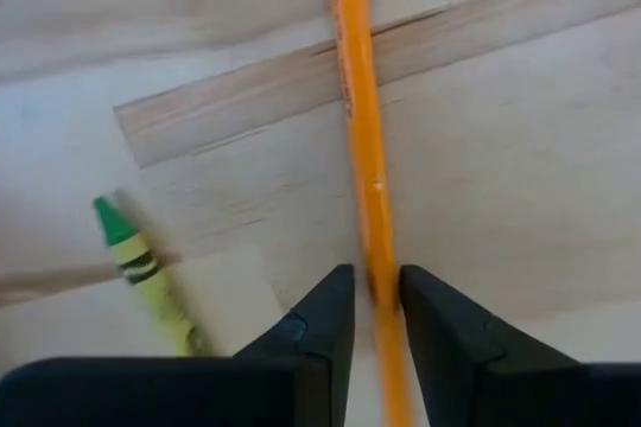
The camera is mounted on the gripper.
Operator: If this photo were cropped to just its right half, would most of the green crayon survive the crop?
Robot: no
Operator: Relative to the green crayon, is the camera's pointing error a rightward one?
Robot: yes
